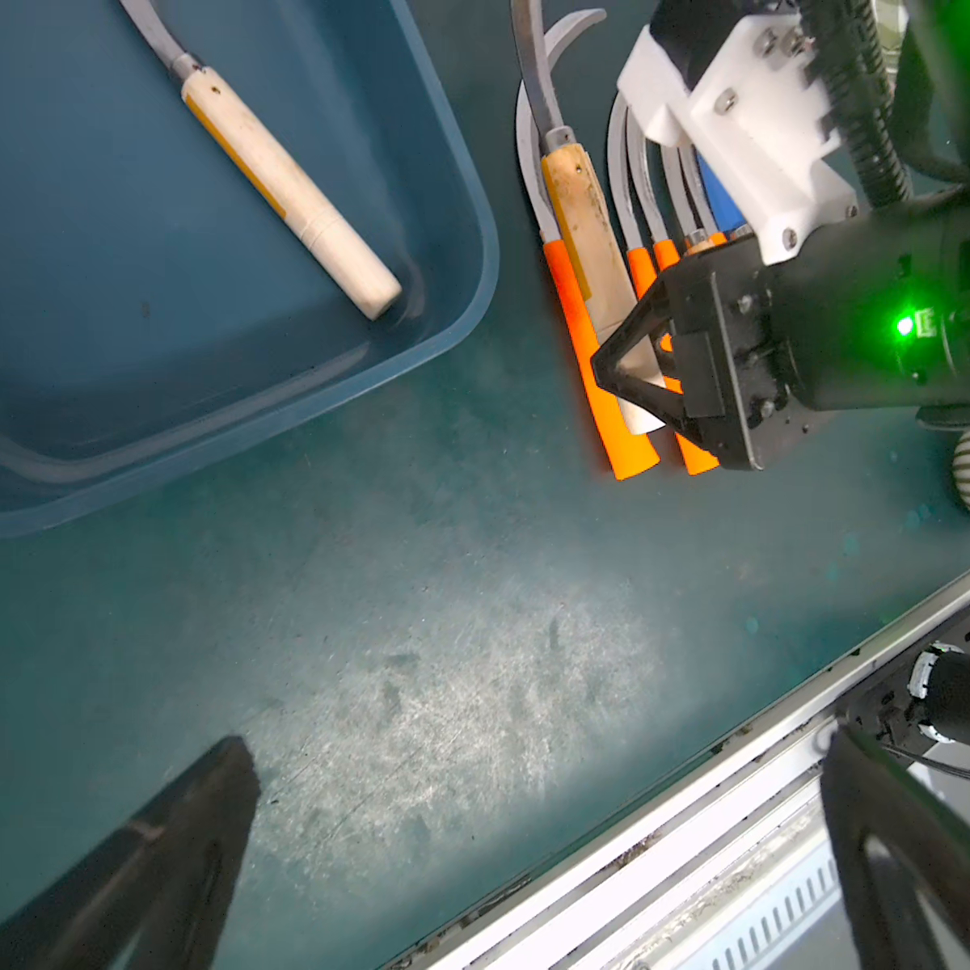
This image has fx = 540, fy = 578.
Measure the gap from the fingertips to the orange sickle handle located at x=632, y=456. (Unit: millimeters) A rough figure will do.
255
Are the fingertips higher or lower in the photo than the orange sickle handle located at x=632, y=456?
lower
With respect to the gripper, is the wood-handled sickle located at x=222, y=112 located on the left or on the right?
left
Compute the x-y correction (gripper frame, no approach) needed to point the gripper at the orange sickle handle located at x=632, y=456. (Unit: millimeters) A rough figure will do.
68 to the right, then 53 down
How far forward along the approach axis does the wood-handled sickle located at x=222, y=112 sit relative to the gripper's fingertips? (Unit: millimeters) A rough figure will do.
241
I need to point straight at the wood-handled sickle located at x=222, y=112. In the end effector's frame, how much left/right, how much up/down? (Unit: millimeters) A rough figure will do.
143 to the left, then 115 up
